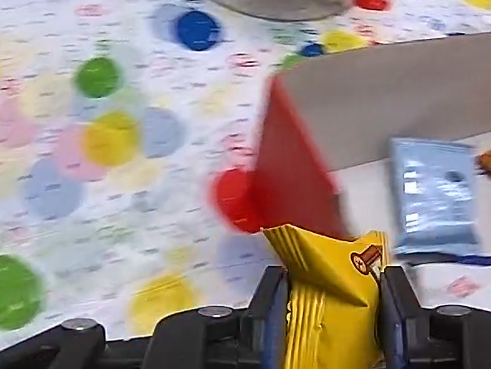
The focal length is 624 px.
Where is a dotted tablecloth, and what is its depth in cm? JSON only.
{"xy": [26, 113], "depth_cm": 42.5}
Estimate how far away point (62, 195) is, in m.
0.39
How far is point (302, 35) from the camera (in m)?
0.54
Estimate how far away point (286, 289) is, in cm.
13.8
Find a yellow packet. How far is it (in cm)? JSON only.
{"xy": [328, 328], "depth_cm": 13.6}
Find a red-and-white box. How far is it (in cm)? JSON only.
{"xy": [307, 154], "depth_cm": 31.9}
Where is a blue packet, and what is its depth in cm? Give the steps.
Location: (436, 195)
Opposite edges: (394, 205), (475, 199)
Apparent span = √((475 - 394)² + (205 - 199)²) = 81 px
Actual span ≈ 5.7 cm
Depth = focal length · actual span / apparent span = 624 · 5.7 / 81 = 43.9 cm
